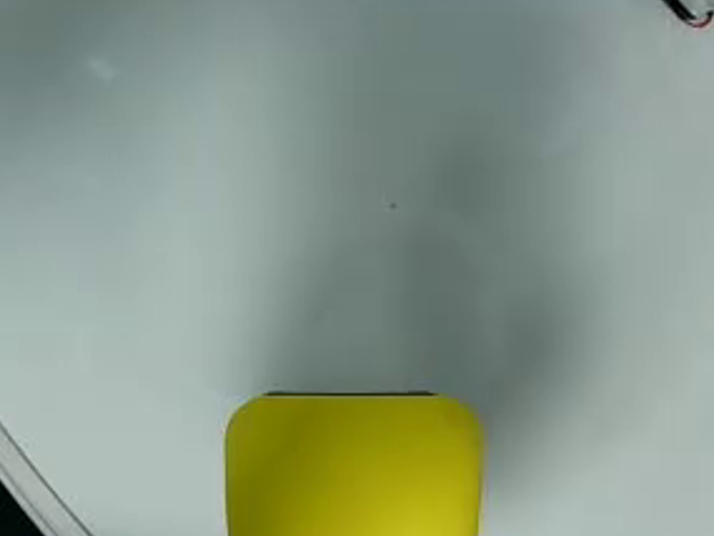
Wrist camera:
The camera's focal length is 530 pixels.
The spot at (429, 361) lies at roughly 16.7 centimeters from the camera.
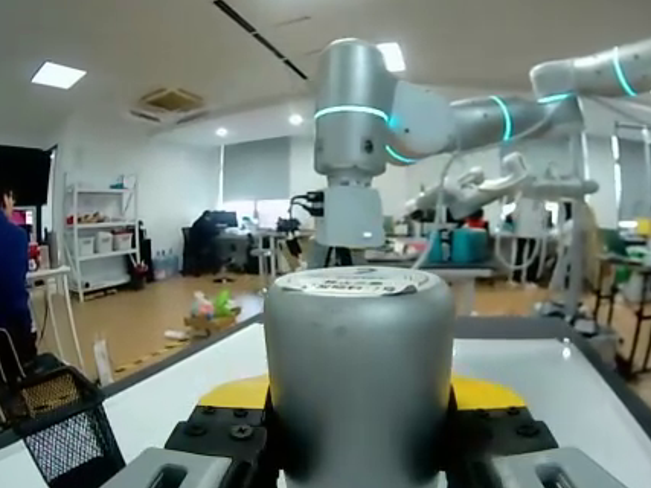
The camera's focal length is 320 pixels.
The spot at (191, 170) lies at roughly 536.6 centimeters from the camera.
